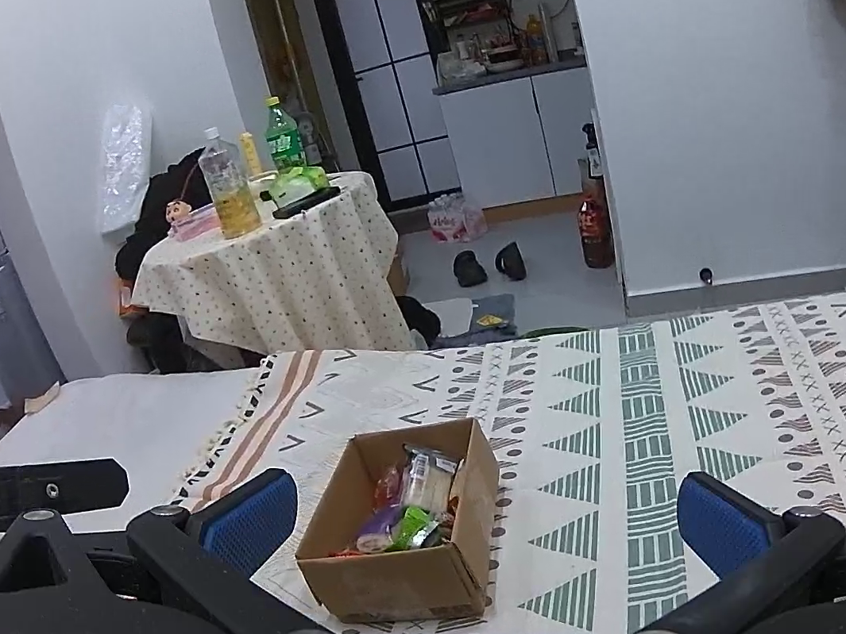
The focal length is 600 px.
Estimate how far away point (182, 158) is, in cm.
184.6
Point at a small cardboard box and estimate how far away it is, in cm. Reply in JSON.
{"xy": [388, 589], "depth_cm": 47.9}
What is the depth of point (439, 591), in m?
0.475
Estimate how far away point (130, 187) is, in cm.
170.5
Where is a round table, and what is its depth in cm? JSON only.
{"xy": [284, 278], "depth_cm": 113.1}
